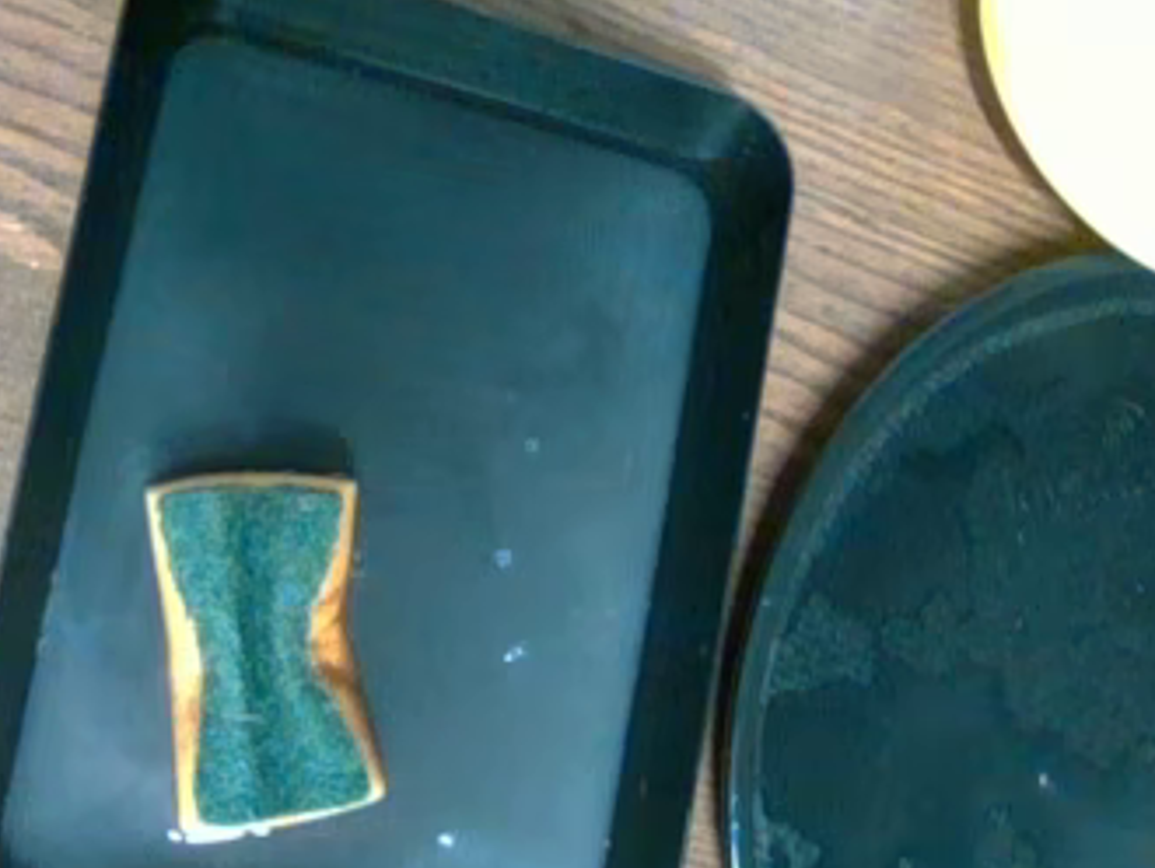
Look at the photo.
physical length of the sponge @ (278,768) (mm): 91
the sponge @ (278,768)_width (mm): 46
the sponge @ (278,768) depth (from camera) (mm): 294
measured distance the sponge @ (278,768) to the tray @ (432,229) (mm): 162
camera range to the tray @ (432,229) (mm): 337
